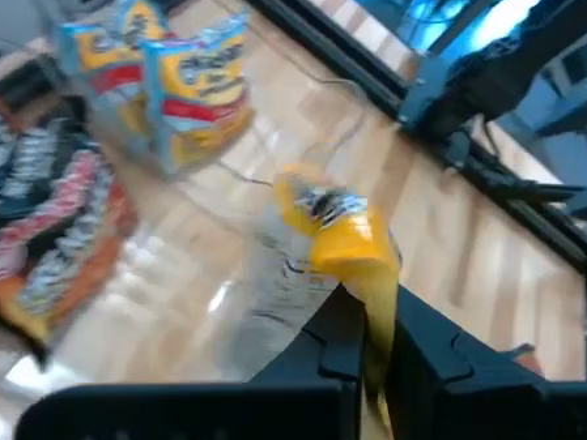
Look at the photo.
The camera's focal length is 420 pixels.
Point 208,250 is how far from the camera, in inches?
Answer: Roughly 15.9 in
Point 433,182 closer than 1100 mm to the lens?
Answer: Yes
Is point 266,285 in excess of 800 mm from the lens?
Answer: No
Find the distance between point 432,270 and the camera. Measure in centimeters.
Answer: Roughly 52.9 cm
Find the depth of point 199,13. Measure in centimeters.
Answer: Roughly 52.6 cm
